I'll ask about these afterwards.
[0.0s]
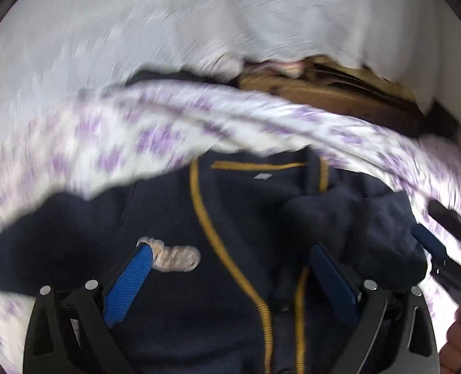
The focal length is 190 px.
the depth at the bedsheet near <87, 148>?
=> approx. 0.235 m
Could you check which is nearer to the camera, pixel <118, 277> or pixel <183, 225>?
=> pixel <118, 277>
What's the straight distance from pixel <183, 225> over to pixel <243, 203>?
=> approx. 0.063 m
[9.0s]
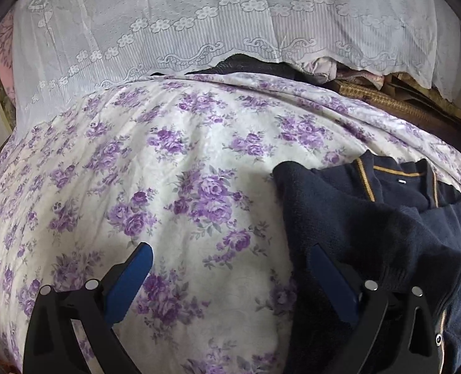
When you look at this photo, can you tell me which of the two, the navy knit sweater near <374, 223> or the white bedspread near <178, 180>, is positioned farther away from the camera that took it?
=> the white bedspread
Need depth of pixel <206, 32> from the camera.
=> approx. 0.352 m
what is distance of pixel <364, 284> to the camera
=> approx. 0.059 m
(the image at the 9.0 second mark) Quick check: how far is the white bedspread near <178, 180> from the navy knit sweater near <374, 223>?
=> approx. 0.188 m
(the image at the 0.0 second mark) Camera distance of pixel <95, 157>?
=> approx. 0.229 m
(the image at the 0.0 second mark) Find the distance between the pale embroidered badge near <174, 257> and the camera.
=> approx. 0.149 m
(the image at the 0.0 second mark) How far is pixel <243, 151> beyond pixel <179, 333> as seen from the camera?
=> approx. 0.125 m
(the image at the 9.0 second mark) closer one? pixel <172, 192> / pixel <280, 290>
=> pixel <280, 290>
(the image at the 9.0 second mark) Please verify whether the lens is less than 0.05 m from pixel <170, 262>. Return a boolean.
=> false
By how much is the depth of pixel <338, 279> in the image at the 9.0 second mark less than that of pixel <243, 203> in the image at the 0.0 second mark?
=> 0.121 m
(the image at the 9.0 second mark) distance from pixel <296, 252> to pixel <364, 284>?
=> approx. 0.068 m
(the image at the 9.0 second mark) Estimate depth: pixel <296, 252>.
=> approx. 0.126 m
